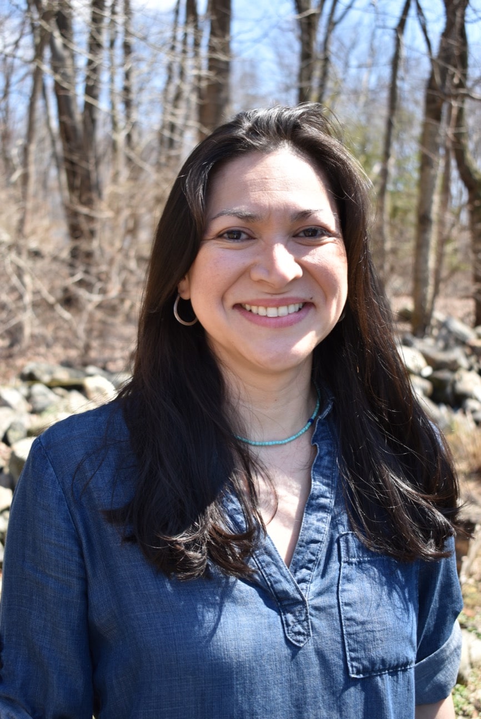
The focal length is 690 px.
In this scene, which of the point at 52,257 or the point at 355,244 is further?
the point at 52,257

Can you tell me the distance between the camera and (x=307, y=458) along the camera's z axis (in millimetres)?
1839

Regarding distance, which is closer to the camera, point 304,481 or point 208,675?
point 208,675

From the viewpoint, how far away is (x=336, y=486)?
5.85 ft

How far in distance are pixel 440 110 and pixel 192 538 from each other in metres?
8.35

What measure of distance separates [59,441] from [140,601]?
1.33 feet

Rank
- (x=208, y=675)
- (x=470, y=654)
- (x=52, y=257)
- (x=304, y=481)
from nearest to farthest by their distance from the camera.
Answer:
(x=208, y=675)
(x=304, y=481)
(x=470, y=654)
(x=52, y=257)

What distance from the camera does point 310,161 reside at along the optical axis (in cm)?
178

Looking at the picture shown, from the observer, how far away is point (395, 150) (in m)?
15.6

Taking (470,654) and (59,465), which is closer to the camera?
(59,465)

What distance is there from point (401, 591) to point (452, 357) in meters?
6.98

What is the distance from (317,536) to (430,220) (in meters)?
8.20

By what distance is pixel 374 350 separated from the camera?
201cm

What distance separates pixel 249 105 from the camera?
56.0ft

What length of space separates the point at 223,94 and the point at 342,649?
8.85 meters

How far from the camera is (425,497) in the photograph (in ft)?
6.06

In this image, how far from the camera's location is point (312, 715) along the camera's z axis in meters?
1.52

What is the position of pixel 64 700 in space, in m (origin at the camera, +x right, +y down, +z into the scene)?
(-0.37, 0.72, 1.46)

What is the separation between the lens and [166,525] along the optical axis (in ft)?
5.06

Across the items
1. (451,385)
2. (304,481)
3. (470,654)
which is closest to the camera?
(304,481)

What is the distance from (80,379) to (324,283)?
5768 millimetres

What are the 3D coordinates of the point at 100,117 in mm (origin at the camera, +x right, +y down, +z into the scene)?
(-2684, -4647, 13289)

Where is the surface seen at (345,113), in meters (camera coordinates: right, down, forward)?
(1.53, -3.61, 10.12)
